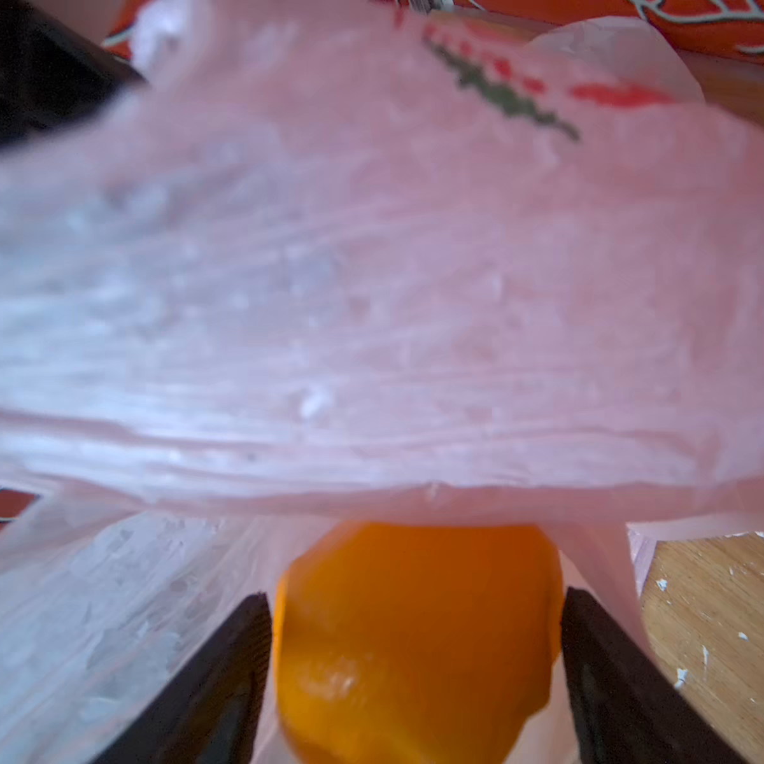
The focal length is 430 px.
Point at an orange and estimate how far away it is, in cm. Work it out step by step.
Location: (416, 656)
Opposite edges: (272, 643), (560, 643)
Apparent size = 560 − 272 = 288 px
True size ≈ 5.9 cm
Distance from the camera = focal length × true size ÷ apparent size = 430 × 5.9 ÷ 288 = 8.8 cm
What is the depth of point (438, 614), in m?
0.084
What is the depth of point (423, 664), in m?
0.080
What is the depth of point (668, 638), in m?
0.297
